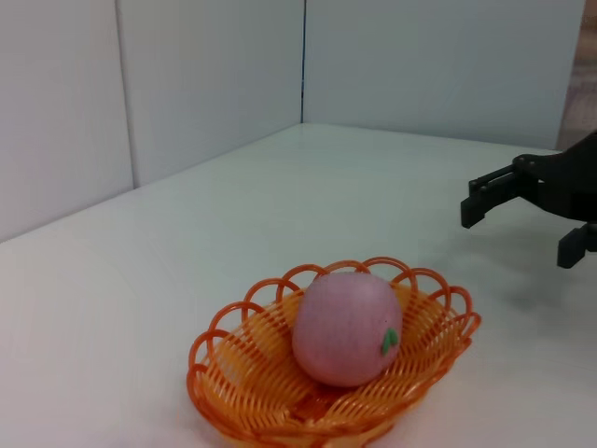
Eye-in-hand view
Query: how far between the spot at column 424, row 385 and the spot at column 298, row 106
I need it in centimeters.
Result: 67 cm
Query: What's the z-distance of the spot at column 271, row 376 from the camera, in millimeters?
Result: 304 mm
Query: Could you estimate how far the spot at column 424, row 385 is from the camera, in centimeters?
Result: 26 cm
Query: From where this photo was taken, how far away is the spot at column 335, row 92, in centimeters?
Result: 86 cm
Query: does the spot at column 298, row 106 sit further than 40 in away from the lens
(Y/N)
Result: N
